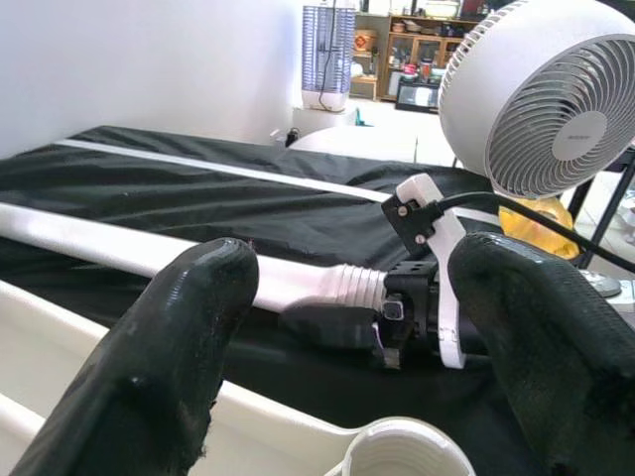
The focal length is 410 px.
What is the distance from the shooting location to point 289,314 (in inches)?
11.47

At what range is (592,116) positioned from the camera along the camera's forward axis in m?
0.538

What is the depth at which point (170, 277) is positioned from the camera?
0.239 feet

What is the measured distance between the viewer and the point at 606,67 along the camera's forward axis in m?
0.497

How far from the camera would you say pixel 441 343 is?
24.7cm

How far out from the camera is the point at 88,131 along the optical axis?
718 millimetres

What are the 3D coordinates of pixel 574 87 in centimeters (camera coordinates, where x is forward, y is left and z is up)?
(50.2, -31.7, 18.7)

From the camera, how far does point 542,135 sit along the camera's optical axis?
1.773ft

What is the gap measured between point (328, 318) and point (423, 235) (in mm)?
84

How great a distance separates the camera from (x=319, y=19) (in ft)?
4.122

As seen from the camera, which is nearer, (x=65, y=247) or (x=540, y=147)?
(x=65, y=247)

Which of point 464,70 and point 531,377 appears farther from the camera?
point 464,70

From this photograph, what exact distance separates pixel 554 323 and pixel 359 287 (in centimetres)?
20.9

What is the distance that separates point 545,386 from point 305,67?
1.434 m

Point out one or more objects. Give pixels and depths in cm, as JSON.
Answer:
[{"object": "white fan", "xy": [557, 94], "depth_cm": 50.5}]

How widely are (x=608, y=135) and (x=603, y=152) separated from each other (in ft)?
0.087

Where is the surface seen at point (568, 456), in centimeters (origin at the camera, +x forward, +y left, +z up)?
(6.4, -3.9, -3.5)

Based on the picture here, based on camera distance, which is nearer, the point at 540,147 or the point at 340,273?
the point at 340,273
